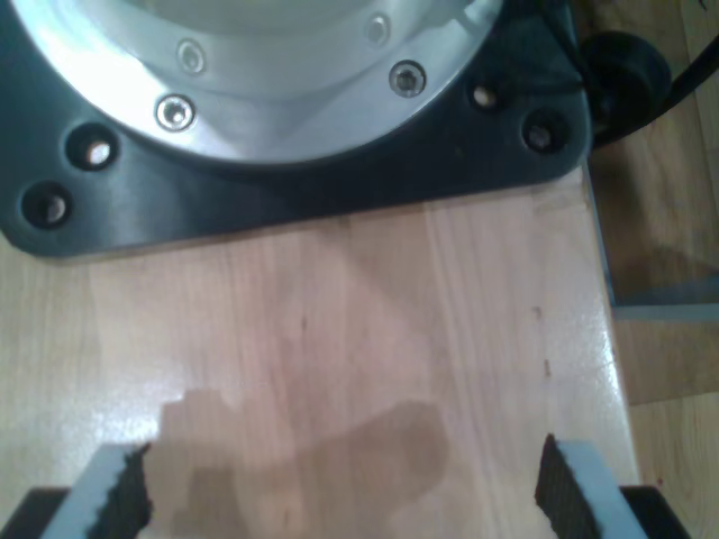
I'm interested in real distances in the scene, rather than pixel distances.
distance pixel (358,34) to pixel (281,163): 0.05 meters
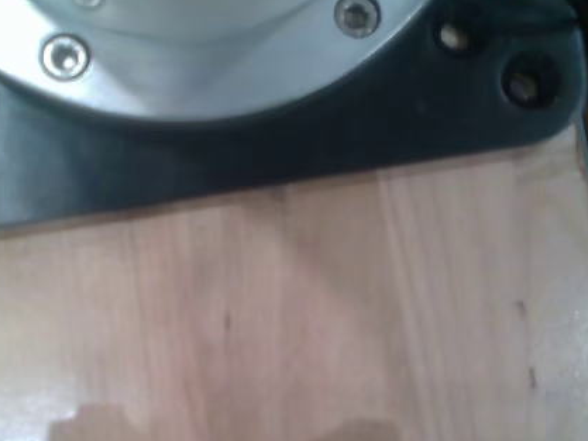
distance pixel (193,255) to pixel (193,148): 0.03 meters
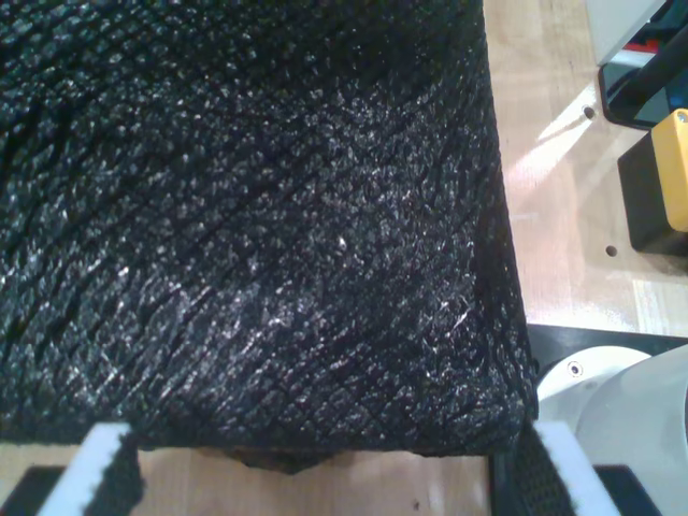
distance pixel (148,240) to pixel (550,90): 0.32 meters
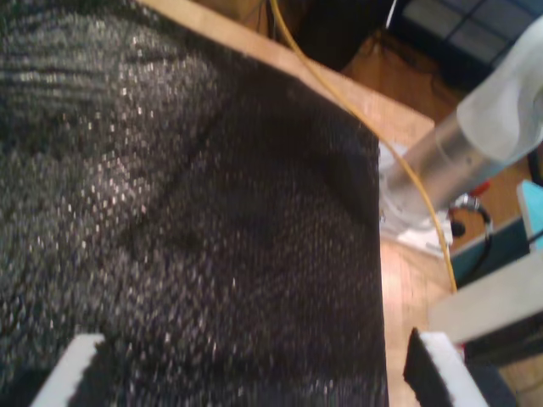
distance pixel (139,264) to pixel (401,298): 0.36 meters
